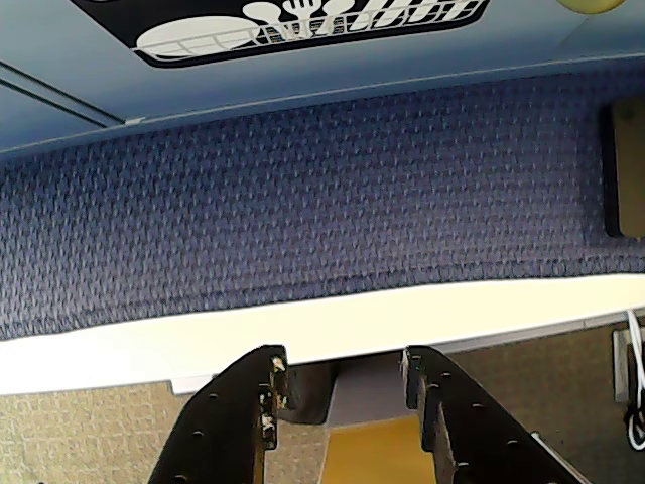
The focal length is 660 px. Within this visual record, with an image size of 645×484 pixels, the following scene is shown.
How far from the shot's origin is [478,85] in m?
0.271

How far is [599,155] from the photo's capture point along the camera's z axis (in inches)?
10.66

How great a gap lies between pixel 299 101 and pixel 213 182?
4.9cm

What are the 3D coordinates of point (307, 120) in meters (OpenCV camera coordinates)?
(-0.016, -0.049, 0.273)

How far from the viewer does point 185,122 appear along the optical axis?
0.274m

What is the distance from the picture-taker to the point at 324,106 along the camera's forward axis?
0.273m

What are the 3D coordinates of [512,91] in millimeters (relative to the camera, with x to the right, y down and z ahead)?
(69, -61, 270)

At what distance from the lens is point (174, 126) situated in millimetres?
274

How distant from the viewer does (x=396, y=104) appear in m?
0.272

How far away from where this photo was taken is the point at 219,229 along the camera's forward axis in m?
0.277

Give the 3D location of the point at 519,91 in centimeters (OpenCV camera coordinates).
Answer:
(7.2, -6.1, 26.9)

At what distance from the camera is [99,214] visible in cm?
27.8

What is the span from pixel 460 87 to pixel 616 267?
0.335 ft

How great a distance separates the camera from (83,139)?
0.274 meters
